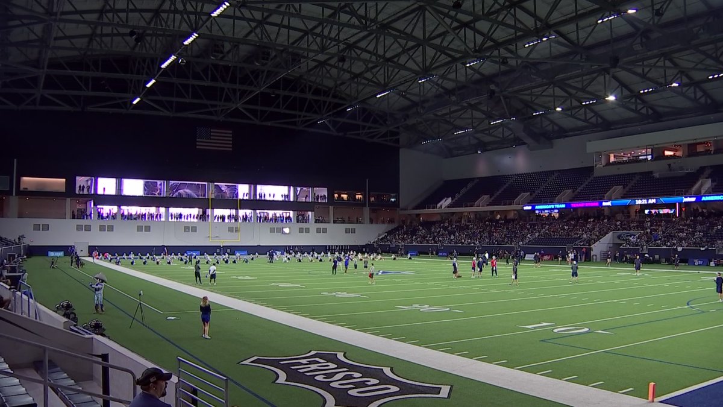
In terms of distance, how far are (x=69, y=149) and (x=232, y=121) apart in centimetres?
1754

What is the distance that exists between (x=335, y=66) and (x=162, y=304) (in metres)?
29.9

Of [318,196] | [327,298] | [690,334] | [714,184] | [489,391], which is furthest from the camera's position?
[318,196]

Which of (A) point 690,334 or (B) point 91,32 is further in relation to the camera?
(B) point 91,32

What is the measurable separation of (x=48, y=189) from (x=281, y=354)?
55517mm

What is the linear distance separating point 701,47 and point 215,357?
4028cm

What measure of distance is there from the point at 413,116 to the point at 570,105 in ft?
52.2

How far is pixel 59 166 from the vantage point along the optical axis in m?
59.2

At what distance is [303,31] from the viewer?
1510 inches

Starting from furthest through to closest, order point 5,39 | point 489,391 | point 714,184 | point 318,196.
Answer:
1. point 318,196
2. point 714,184
3. point 5,39
4. point 489,391

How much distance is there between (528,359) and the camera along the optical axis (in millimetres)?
12922

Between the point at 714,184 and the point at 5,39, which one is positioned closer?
the point at 5,39

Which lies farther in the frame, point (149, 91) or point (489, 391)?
point (149, 91)

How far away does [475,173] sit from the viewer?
79000 millimetres

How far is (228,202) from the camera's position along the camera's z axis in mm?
67938

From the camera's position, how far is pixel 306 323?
58.7 feet

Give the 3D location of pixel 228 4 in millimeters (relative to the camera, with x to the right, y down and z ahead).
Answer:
(-6597, -9829, 27844)

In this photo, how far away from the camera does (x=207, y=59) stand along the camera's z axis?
129 ft

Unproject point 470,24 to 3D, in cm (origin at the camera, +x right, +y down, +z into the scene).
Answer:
(727, -1189, 3744)

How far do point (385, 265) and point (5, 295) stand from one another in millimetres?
34050

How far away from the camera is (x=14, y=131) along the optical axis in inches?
2229

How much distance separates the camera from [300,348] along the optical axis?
557 inches

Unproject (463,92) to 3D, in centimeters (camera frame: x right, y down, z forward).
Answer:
(975, -1065, 5409)
